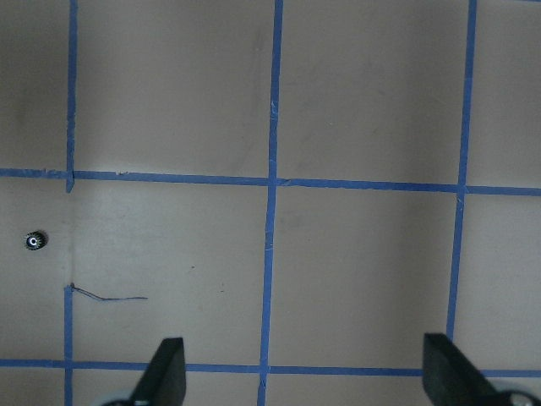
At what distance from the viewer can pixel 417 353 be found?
51.0cm

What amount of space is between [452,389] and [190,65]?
0.45 m

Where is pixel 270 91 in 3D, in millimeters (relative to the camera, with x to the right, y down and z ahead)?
(-3, -136, 480)

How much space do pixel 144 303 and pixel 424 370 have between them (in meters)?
0.42

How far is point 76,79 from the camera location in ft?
1.55

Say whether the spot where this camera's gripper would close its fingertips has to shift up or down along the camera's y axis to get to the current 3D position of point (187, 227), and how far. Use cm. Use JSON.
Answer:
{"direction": "up", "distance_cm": 2.7}

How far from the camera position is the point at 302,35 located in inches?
18.77

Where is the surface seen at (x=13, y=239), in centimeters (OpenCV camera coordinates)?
(-31.8, 4.5, 48.2)

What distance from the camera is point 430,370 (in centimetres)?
13.8

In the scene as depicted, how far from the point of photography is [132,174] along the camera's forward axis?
48.2cm

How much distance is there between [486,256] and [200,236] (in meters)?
0.37

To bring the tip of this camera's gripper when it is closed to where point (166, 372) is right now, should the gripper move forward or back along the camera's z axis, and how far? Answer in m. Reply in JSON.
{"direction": "back", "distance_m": 0.038}

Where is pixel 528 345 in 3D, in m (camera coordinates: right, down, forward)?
(0.338, 0.188, 0.515)

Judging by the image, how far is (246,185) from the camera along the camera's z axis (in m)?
0.49

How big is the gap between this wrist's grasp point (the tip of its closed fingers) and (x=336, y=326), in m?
0.36

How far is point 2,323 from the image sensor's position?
1.605ft

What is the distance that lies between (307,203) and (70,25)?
1.166 feet

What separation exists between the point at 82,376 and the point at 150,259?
6.91 inches

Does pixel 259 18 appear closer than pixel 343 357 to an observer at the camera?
Yes

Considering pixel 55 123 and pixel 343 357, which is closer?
pixel 55 123

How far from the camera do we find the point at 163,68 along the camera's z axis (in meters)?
0.47

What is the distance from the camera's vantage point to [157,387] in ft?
0.37

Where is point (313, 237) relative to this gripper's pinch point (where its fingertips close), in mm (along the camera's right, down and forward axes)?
(40, -15, 335)

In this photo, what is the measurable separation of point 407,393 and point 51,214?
1.663 ft
